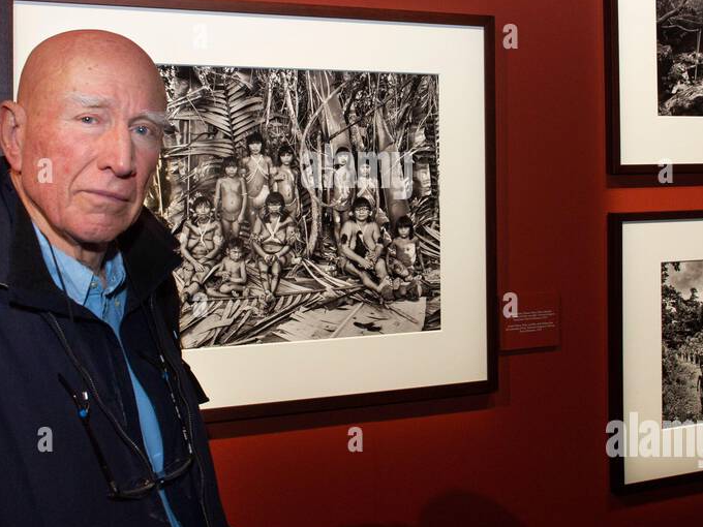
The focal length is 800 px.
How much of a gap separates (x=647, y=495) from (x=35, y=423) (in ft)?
5.97

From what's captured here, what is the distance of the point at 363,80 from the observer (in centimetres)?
195

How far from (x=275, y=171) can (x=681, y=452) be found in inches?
58.7

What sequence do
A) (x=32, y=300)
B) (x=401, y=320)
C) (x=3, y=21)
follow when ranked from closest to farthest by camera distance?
(x=32, y=300), (x=3, y=21), (x=401, y=320)

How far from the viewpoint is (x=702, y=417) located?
2.43m

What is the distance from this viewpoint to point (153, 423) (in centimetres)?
148

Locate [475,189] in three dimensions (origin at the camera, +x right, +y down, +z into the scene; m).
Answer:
(0.33, -0.20, 2.10)

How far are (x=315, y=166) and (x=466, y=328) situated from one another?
60 cm

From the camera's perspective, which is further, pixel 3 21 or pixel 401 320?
pixel 401 320

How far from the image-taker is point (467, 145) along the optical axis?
6.82 feet

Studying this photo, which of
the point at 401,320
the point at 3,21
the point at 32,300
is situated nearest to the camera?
the point at 32,300

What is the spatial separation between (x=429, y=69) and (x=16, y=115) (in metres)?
1.04

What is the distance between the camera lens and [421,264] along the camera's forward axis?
2.06 meters

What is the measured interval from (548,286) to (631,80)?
64 cm

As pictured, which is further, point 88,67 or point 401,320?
point 401,320

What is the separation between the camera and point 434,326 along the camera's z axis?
2.09 metres

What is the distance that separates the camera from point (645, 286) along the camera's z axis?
232cm

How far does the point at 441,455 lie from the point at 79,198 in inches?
48.7

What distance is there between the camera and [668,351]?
237cm

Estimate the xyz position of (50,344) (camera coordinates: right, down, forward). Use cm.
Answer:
(-50, 13, 134)

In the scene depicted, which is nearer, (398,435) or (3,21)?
(3,21)

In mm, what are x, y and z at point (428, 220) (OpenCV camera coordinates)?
(198, -112, 2056)

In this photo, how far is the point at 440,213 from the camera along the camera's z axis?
207 centimetres
